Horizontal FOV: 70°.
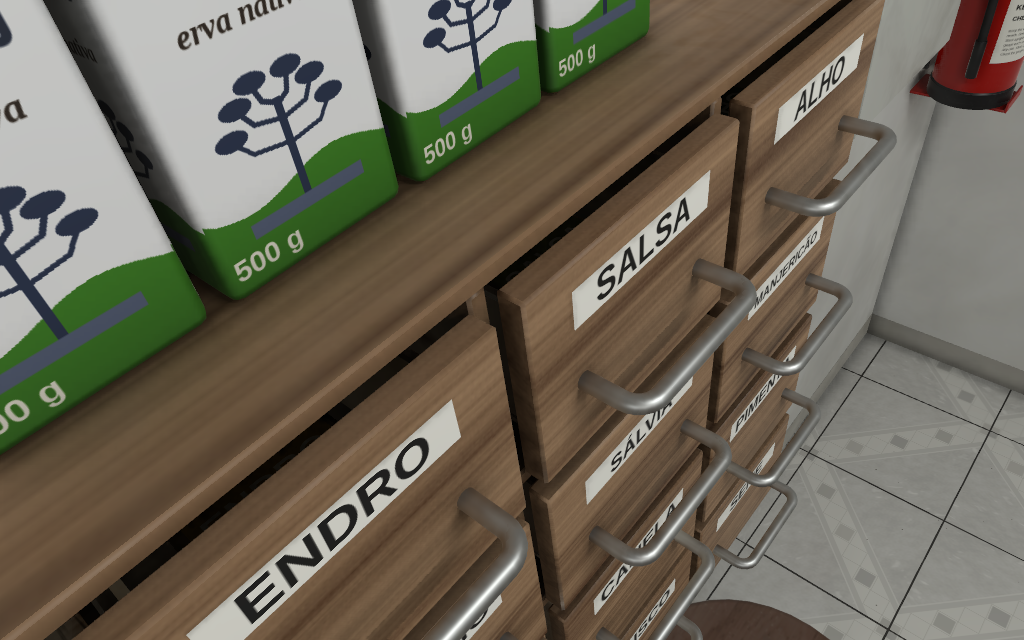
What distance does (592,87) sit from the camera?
1.236 ft

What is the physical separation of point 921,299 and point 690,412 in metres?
1.893

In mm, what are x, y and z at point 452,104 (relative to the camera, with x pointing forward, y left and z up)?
(318, 26, 93)

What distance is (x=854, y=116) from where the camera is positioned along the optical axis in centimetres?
50.3

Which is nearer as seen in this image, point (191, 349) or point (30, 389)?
point (30, 389)

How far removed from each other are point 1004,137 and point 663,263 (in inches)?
68.56

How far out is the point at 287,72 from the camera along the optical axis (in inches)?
9.99

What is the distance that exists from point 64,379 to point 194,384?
1.53 inches

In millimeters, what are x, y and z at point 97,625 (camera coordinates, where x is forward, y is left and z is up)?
(202, 114, -84)

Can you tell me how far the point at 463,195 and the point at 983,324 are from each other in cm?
211.5

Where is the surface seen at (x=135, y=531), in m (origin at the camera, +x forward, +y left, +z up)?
(0.208, 0.106, -0.060)

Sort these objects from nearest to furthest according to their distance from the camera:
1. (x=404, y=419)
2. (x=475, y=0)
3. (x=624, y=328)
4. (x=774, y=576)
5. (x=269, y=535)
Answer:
(x=269, y=535) < (x=404, y=419) < (x=475, y=0) < (x=624, y=328) < (x=774, y=576)

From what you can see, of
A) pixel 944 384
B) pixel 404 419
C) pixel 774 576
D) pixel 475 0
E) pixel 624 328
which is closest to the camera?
pixel 404 419

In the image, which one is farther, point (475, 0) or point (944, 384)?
point (944, 384)

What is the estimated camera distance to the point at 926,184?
1.871 metres

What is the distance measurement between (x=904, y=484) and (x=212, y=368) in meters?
1.990

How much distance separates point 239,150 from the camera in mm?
251

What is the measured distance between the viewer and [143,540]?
20.8 centimetres

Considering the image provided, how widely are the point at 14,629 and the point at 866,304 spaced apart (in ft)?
7.241

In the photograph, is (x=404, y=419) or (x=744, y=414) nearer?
(x=404, y=419)

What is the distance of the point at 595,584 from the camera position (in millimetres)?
480

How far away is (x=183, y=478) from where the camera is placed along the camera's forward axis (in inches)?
8.64

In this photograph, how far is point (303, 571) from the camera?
0.792 ft
